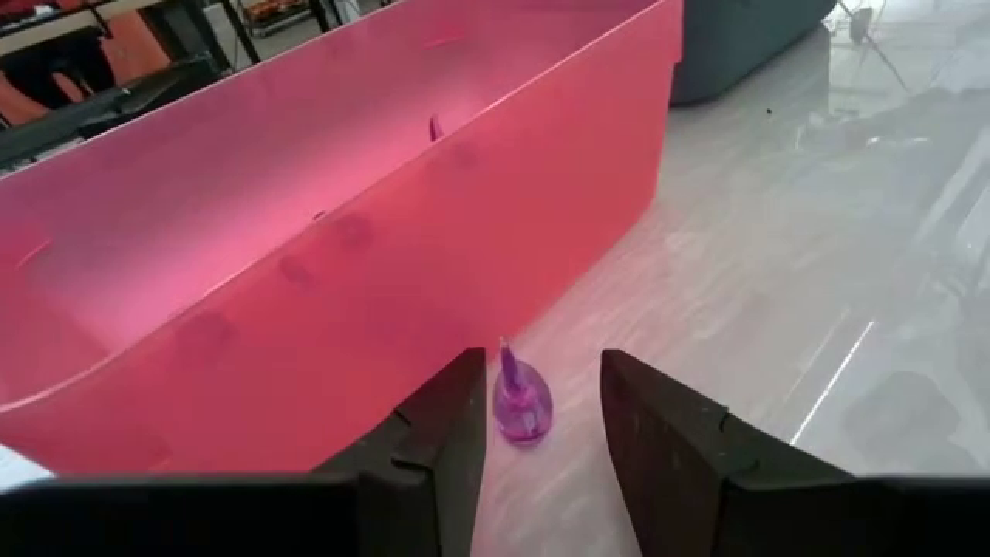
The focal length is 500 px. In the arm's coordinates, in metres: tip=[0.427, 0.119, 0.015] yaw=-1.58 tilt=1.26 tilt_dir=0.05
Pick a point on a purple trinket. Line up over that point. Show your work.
Purple trinket: at (520, 406)
Spot straight below the gripper: (554, 416)
Offset right in the picture ~ -0.008 m
Offset up in the picture ~ 0.003 m
Picture right, in the arm's axes = (cos(yaw), sin(yaw)) = (cos(-1.58), sin(-1.58)) = (-0.009, -1.000)
Picture up, in the arm's axes = (-sin(yaw), cos(yaw)) = (1.000, -0.009)
Move = offset right * picture right + offset up * picture up = -0.008 * (-0.009, -1.000) + 0.003 * (1.000, -0.009) = (0.003, 0.008) m
New position = tip + move = (0.427, 0.119) + (0.003, 0.008) = (0.430, 0.127) m
Length of the move = sqrt(0.003**2 + 0.008**2) = 0.009 m
Lined up before the move (within 0.02 m)? 0.009 < 0.02, so yes
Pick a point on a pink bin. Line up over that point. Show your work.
Pink bin: at (356, 232)
Spot straight below the gripper: (554, 416)
Offset right in the picture ~ -0.027 m
Offset up in the picture ~ -0.002 m
Picture right, in the arm's axes = (cos(yaw), sin(yaw)) = (cos(-1.58), sin(-1.58)) = (-0.009, -1.000)
Picture up, in the arm's axes = (-sin(yaw), cos(yaw)) = (1.000, -0.009)
Move = offset right * picture right + offset up * picture up = -0.027 * (-0.009, -1.000) + (-0.002) * (1.000, -0.009) = (-0.002, 0.027) m
New position = tip + move = (0.427, 0.119) + (-0.002, 0.027) = (0.425, 0.146) m
Length of the move = sqrt((-0.002)**2 + 0.027**2) = 0.027 m
Lined up before the move (within 0.02 m)? 0.027 >= 0.02, so no
